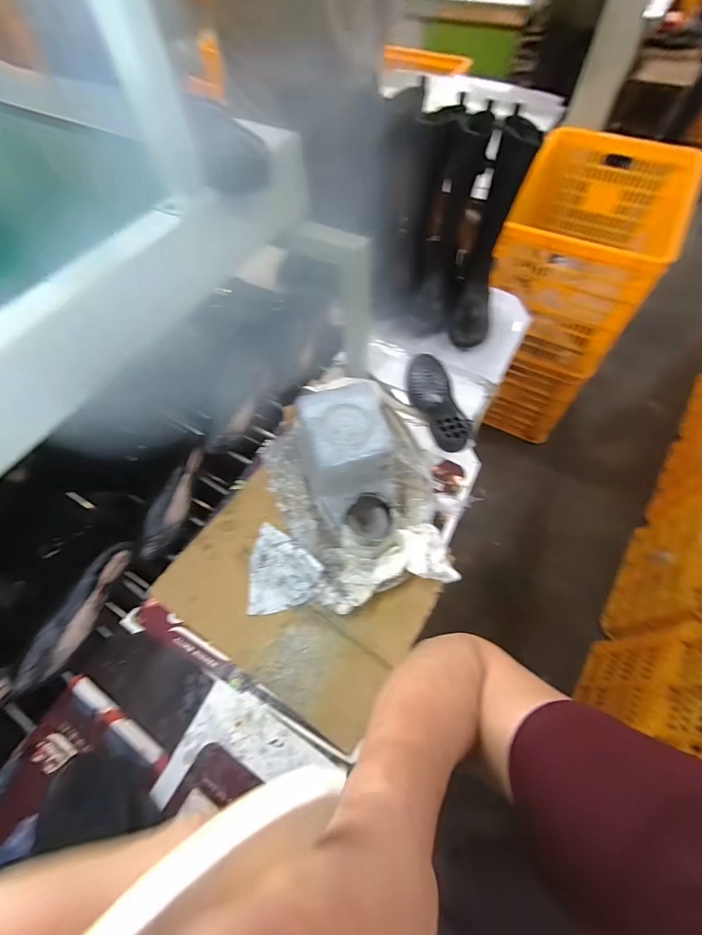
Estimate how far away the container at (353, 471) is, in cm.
49.8
